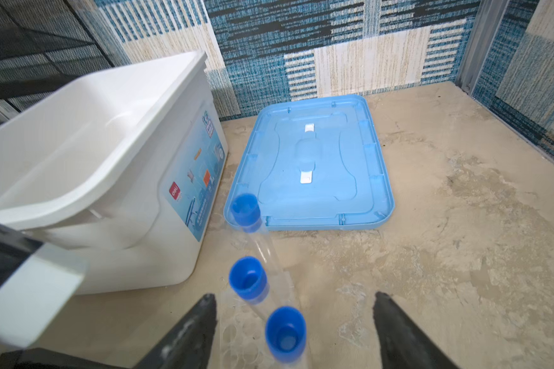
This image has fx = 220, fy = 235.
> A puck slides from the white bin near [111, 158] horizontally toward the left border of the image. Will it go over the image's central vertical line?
no
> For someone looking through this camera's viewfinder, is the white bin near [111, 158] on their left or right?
left
